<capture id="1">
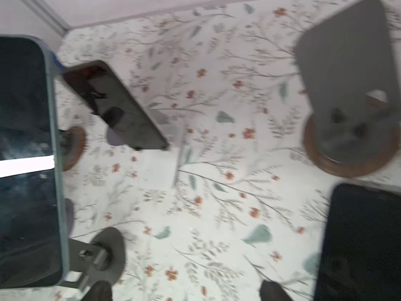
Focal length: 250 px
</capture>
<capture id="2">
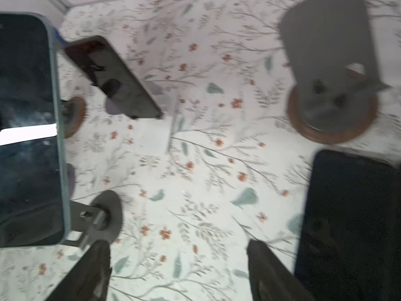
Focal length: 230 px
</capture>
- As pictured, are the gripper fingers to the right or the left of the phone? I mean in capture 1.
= right
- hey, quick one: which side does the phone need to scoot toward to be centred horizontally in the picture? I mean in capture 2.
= right
